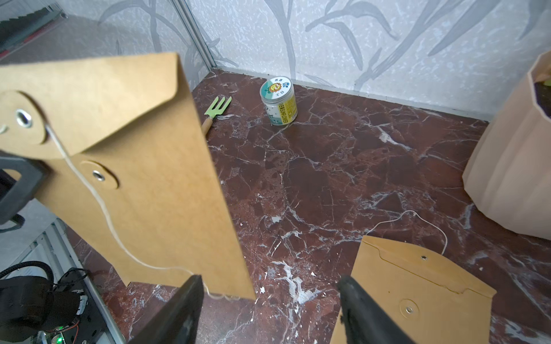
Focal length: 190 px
Q: will need to grip the small labelled jar, how wide is it
Answer in inches.
A: I'd estimate 3.0 in.
Q: Camera-to-small labelled jar range (inches)?
A: About 18.6 in from the camera.
